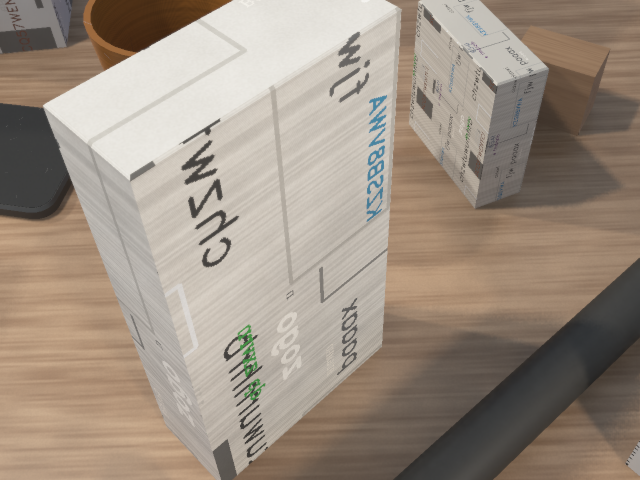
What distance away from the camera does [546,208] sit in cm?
40.4

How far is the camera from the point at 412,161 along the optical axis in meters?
0.428

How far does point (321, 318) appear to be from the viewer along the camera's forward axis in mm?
293

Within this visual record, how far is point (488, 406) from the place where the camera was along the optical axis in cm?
30.8

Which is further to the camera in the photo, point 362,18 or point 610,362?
point 610,362

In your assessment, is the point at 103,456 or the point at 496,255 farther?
the point at 496,255

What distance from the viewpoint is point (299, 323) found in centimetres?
28.2

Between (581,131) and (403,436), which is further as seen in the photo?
(581,131)

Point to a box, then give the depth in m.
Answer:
[244,209], 0.219 m

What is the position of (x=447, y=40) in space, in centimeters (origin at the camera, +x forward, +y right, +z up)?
(37.1, 6.0, 9.3)

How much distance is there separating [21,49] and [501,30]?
30.2 cm

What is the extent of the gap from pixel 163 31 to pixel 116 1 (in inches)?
1.20

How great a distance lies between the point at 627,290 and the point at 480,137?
9.5 centimetres

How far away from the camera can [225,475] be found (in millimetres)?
309

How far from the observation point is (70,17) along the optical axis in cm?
52.3

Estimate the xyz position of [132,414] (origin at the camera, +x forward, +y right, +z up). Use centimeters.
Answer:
(33.6, -7.9, -7.4)

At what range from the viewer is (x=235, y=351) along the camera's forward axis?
0.260 meters

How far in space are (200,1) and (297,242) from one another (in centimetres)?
18.0
